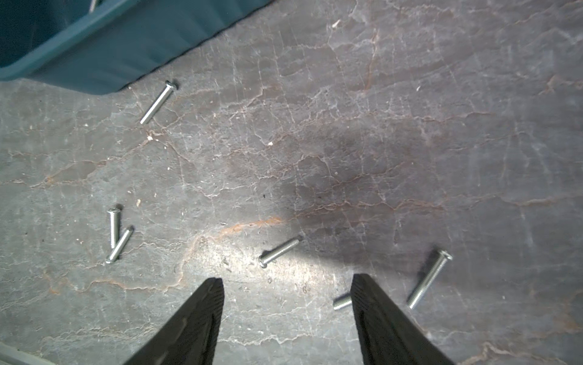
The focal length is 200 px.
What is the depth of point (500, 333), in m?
0.13
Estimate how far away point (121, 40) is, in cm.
13.0
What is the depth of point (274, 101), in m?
0.16
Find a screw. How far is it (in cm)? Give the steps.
Location: (422, 288)
Edge pixels: (407, 304), (447, 252)
Size in the image = √((447 − 407)² + (304 − 252)²) = 66 px
Actual size ≈ 4.3 cm
Distance from the camera = focal length × actual size / size in the image = 200 × 4.3 / 66 = 13.0 cm
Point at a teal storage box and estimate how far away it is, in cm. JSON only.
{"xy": [65, 47], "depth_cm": 11.6}
